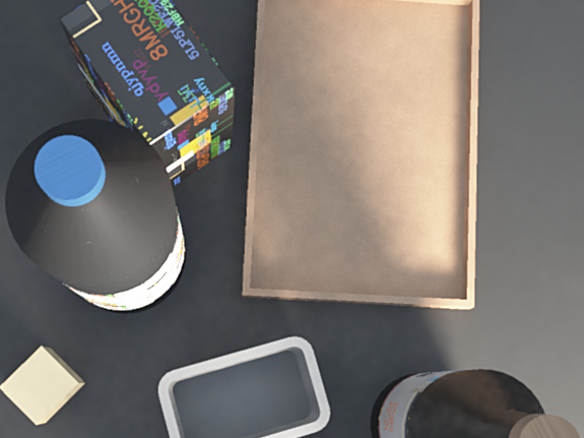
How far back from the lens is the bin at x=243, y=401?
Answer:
75.0 centimeters.
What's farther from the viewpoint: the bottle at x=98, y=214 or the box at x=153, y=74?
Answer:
The box.
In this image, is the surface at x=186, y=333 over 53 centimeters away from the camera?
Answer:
Yes.
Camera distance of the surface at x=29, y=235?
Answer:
51.4 centimeters.
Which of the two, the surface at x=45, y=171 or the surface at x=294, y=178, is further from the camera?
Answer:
The surface at x=294, y=178.
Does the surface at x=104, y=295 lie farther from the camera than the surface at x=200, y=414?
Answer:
No.
